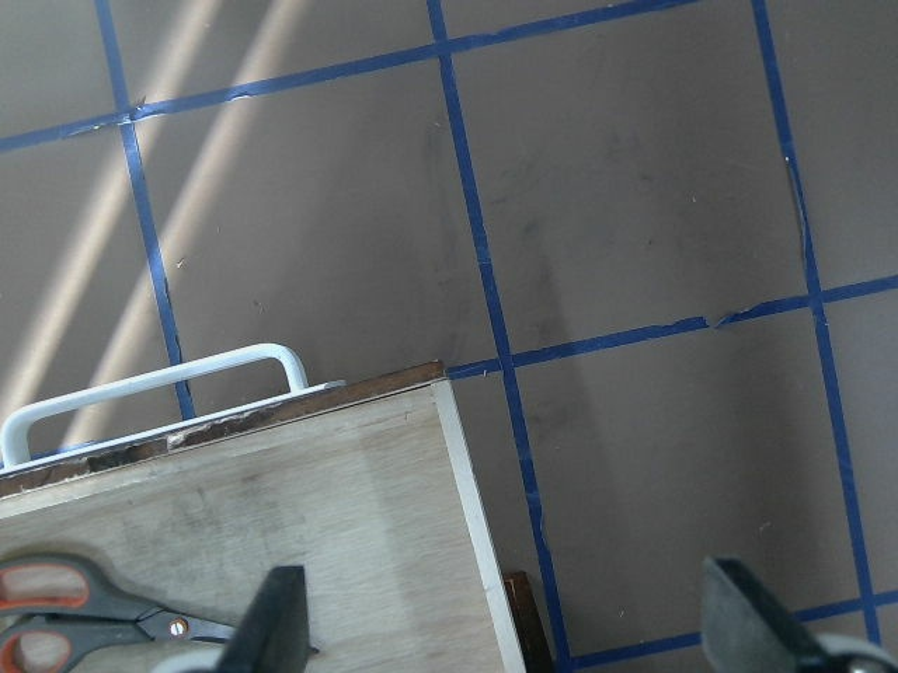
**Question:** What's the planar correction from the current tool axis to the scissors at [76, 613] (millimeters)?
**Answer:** Left 227 mm / down 119 mm.

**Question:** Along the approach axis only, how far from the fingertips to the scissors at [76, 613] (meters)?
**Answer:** 0.193 m.

